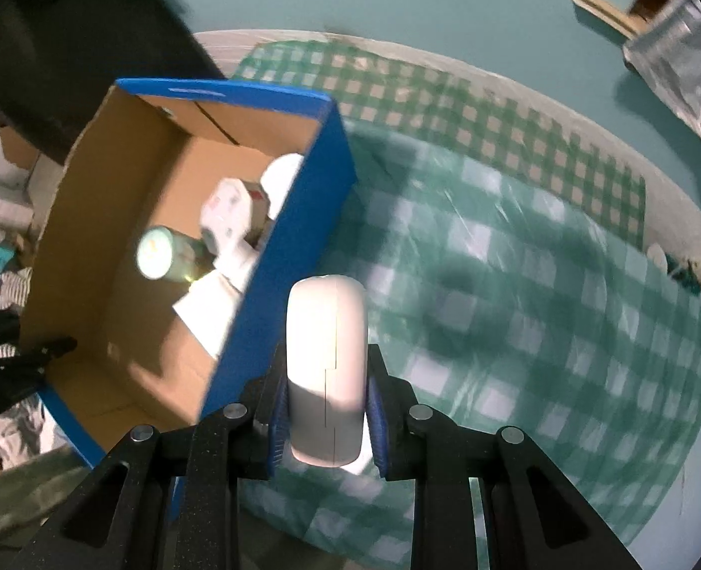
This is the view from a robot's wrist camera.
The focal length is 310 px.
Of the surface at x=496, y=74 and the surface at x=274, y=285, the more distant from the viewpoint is the surface at x=496, y=74.
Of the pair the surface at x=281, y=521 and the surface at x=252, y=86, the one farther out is the surface at x=281, y=521.
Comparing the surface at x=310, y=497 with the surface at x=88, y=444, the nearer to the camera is the surface at x=88, y=444.
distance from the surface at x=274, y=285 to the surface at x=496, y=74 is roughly 71 centimeters
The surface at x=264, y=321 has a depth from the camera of 18 centimeters.
